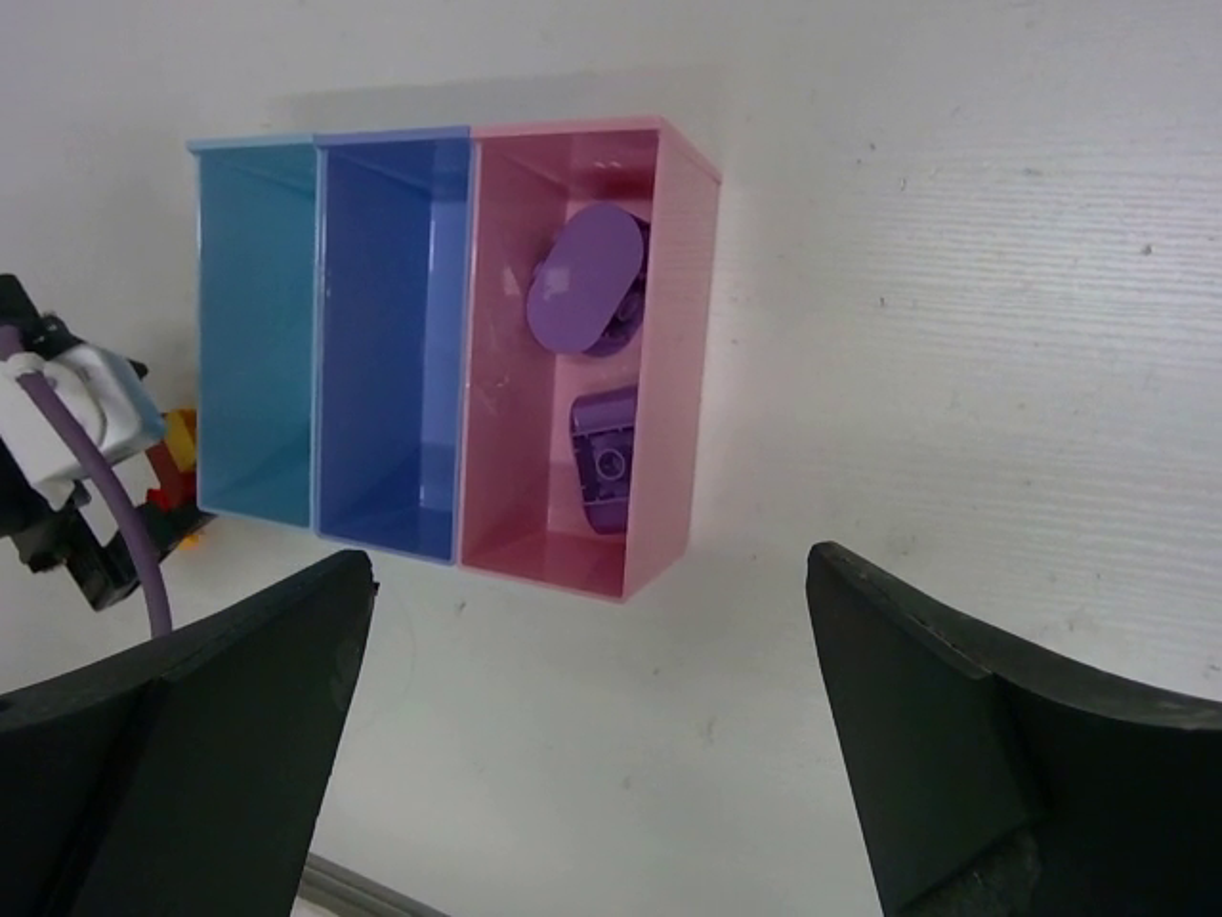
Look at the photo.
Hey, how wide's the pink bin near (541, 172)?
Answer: 92 millimetres
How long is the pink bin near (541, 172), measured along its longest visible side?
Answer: 165 millimetres
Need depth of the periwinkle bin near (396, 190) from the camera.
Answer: 342 millimetres
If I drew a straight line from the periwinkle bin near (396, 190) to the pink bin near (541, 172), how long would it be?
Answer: 77 millimetres
